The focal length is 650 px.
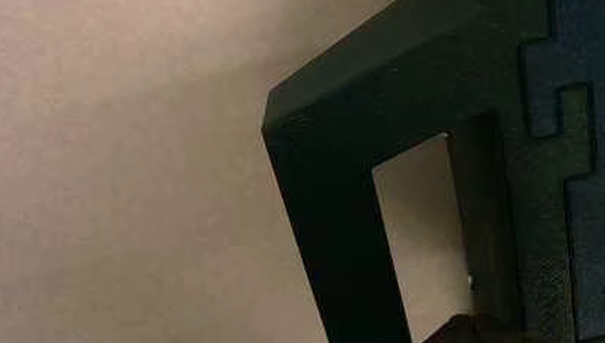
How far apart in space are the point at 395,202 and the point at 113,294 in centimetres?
9.6

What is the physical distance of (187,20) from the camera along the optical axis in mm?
188

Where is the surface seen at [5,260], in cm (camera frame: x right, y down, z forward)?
(-8.9, 2.8, 21.6)

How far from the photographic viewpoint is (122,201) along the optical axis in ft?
0.683

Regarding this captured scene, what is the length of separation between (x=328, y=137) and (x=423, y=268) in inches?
4.79

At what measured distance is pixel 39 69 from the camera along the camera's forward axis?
19.4 centimetres

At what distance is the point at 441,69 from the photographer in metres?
0.100

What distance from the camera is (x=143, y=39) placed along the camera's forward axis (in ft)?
0.623

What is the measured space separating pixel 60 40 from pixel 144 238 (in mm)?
62

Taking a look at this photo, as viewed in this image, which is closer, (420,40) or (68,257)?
(420,40)

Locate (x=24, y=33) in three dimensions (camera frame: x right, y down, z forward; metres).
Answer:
(-0.071, -0.036, 0.191)

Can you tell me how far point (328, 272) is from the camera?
0.115 metres

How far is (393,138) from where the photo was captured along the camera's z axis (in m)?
0.105

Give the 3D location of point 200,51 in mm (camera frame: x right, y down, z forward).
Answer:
(-27, -33, 191)

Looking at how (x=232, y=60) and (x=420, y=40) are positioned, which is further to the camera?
(x=232, y=60)

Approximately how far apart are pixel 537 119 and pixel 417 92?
0.069ft

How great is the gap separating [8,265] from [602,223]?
180 millimetres

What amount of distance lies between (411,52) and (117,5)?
0.365ft

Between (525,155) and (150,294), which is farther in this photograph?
(150,294)

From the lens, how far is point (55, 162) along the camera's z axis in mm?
204

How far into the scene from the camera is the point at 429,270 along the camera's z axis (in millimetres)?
215
